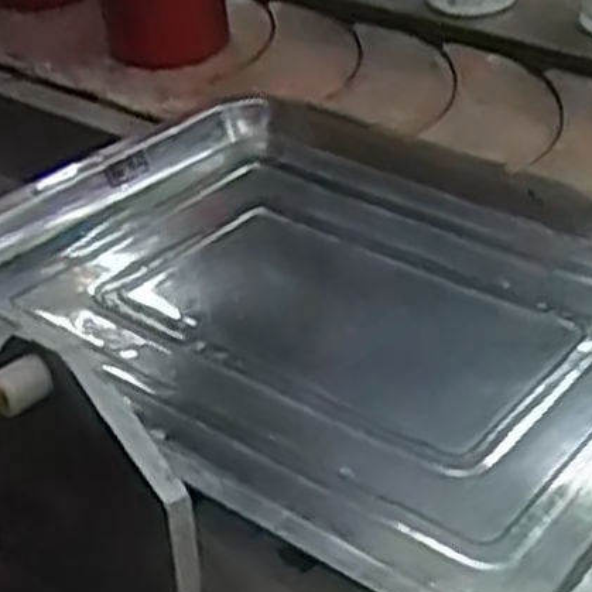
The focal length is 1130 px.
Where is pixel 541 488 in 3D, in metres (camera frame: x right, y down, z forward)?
(0.088, 0.068, 0.395)

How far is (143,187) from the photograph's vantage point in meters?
0.588

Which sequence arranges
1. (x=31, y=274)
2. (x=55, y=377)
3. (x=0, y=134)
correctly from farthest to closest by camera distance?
(x=0, y=134) → (x=31, y=274) → (x=55, y=377)

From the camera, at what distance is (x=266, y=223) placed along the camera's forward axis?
22.30 inches

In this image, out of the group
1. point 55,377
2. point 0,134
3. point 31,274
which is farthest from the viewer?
point 0,134

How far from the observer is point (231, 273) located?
1.786 ft

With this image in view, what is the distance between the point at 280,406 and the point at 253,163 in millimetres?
204

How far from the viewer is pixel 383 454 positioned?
41.9 cm

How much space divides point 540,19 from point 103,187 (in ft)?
1.248

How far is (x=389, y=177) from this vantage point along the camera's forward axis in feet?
1.943

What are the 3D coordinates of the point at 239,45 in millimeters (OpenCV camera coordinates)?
(-38, -170, 781)

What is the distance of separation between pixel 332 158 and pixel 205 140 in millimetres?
70

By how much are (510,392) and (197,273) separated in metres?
0.171

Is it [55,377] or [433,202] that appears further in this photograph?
[433,202]

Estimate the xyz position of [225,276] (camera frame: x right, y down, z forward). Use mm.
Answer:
(-33, -9, 543)

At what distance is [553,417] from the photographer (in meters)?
0.428

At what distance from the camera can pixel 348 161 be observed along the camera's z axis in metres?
0.599

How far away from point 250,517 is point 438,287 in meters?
0.191

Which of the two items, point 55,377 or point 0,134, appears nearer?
point 55,377

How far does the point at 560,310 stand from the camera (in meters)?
0.491

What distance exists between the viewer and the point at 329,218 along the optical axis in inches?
22.58

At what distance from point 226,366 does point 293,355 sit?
0.028m
